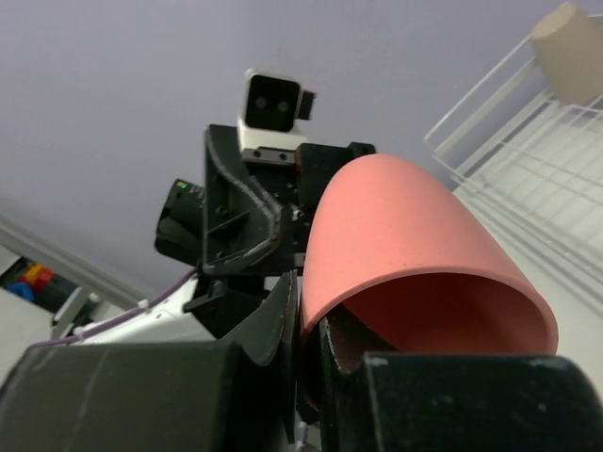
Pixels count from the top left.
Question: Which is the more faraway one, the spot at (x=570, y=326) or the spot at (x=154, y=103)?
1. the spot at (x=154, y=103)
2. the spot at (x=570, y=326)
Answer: 1.

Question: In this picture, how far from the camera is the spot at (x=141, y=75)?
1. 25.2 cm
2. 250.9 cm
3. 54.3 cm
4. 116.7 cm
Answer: 3.

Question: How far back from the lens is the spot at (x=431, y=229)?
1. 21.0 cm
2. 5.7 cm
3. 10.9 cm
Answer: 3.

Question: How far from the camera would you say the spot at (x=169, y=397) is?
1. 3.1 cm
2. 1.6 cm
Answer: 1.

